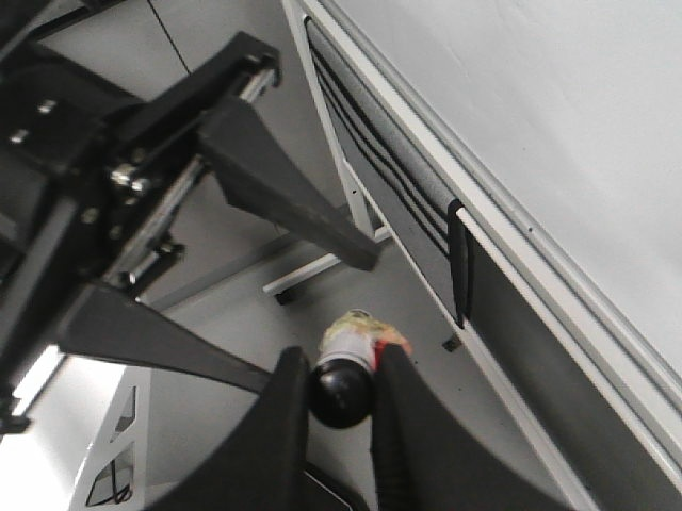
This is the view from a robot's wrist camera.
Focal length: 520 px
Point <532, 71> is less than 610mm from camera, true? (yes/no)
Yes

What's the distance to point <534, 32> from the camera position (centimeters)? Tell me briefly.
Point <534, 32> lies at roughly 25.8cm from the camera.

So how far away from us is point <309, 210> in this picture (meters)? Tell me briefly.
The distance from the camera to point <309, 210> is 0.172m.

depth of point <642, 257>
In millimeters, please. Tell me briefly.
The camera is separated from point <642, 257> by 265mm.

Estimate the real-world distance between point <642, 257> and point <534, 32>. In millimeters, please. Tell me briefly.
The estimated distance from point <534, 32> to point <642, 257> is 124mm.

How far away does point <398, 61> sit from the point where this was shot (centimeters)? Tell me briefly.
Point <398, 61> appears at a camera distance of 45.9cm.

